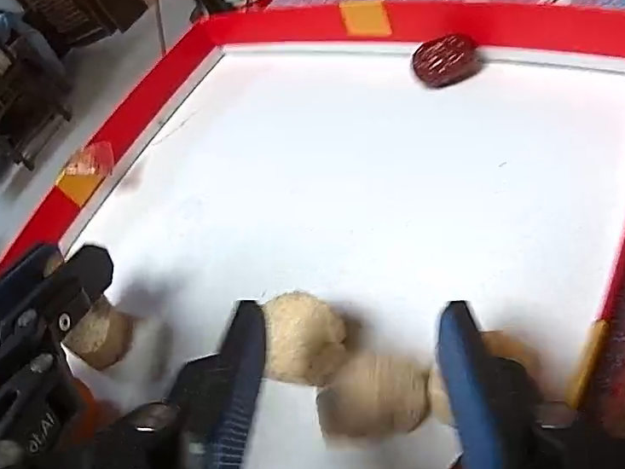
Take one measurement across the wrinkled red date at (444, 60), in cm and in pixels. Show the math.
Physical size: about 2.8 cm
Edges: (413, 71), (477, 50)
Apparent size = sqrt((477 - 413)^2 + (71 - 50)^2) = 67 px
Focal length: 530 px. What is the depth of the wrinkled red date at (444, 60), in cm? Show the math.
Depth = focal length * physical size / apparent size = 530 * 2.8 / 67 = 22.1 cm
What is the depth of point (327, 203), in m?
0.200
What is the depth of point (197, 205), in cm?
23.4
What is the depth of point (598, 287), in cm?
13.3
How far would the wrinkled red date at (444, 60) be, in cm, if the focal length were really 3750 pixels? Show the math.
Depth = focal length * physical size / apparent size = 3750 * 2.8 / 67 = 156.7 cm
